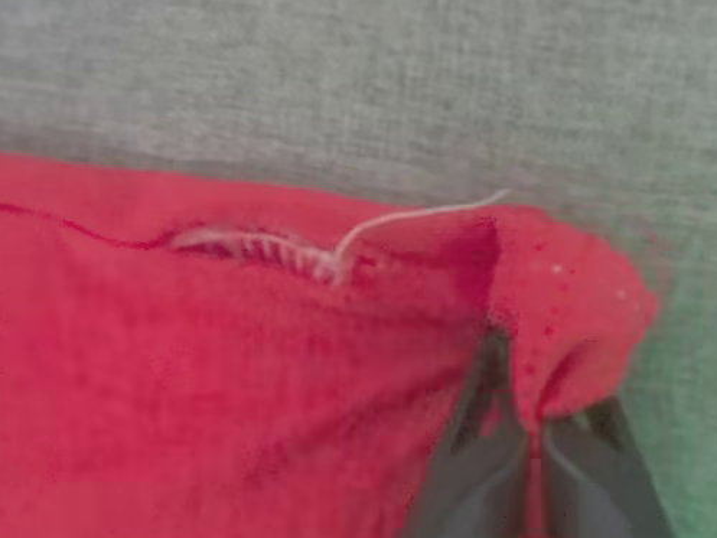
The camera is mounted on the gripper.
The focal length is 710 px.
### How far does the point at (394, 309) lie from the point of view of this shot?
Close to 94mm.

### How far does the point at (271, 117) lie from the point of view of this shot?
Close to 106mm.

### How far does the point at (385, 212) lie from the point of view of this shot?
Close to 95mm.

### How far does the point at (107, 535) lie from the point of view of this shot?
Close to 110mm.

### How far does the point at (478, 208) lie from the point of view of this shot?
Close to 93mm.

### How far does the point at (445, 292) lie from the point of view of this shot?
Close to 91mm.

